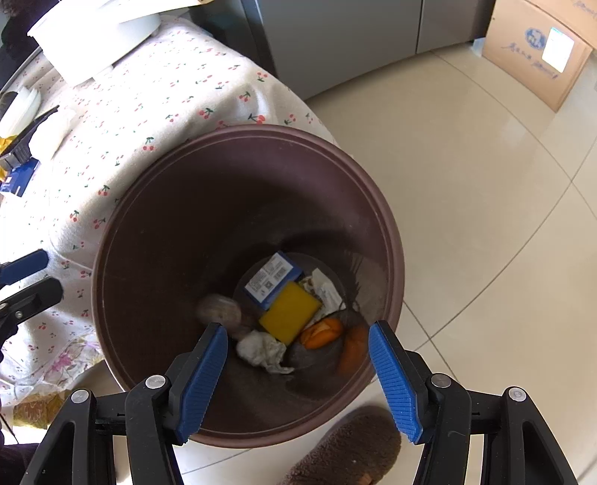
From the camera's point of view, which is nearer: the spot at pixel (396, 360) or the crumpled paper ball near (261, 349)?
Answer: The spot at pixel (396, 360)
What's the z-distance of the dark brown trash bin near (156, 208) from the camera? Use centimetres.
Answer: 22 centimetres
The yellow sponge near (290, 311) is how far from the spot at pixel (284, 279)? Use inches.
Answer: 2 inches
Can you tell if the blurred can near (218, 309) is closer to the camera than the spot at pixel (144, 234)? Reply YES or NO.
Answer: NO
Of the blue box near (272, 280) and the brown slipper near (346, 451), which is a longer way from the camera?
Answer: The blue box
